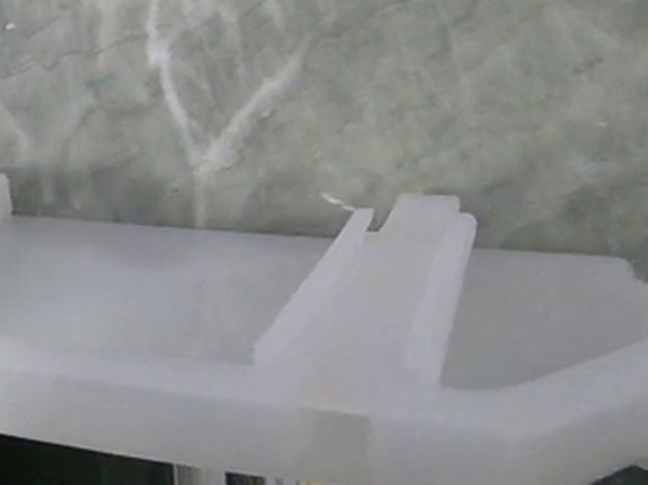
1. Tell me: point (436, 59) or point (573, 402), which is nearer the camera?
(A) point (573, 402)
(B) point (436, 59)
A
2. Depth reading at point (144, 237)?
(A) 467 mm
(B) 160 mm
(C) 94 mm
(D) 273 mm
B
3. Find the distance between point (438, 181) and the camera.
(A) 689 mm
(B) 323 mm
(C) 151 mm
C
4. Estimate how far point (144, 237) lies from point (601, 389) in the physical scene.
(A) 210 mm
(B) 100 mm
B
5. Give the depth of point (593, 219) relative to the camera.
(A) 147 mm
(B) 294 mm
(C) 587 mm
A
